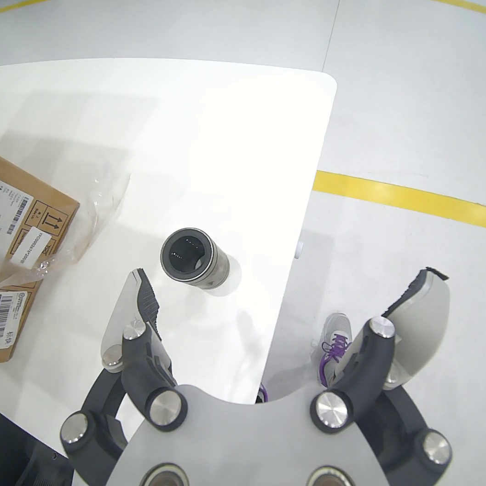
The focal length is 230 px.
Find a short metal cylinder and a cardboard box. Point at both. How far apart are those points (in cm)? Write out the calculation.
Short metal cylinder: at (193, 258), depth ≈ 25.2 cm
Cardboard box: at (51, 210), depth ≈ 27.7 cm
Offset in the image plane ≈ 19.9 cm
Depth offset = 27.7 − 25.2 = 2.5 cm
Total distance = √(offset in the image plane² + depth offset²) = √(19.9² + 2.5²) = 20.1 cm
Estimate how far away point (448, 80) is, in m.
1.052
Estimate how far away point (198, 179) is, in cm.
30.8
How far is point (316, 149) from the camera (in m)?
0.307
